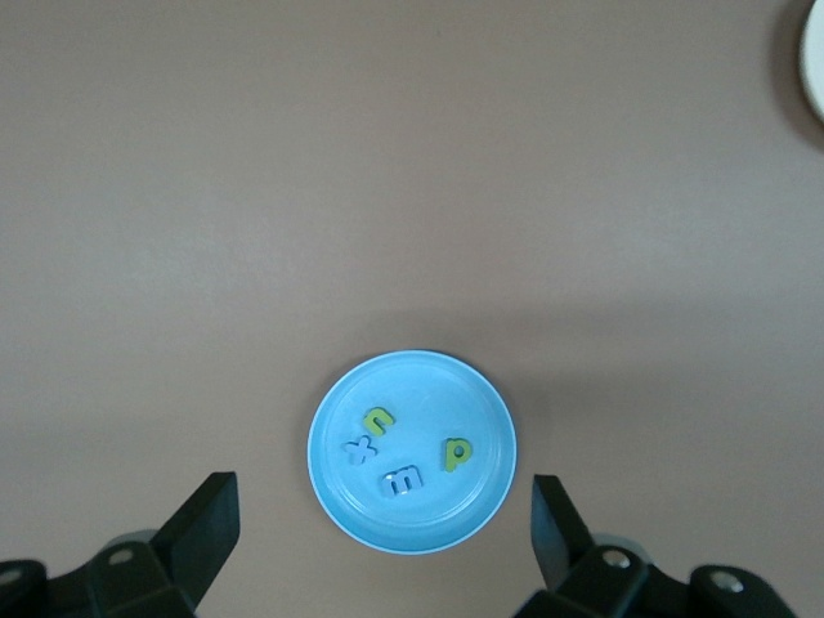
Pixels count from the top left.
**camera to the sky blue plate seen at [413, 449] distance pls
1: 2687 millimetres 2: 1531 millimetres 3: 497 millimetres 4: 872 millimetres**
3

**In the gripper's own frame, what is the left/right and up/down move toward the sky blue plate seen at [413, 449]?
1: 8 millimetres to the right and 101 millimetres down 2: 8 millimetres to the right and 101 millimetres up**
1

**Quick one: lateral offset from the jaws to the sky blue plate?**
8 millimetres to the right

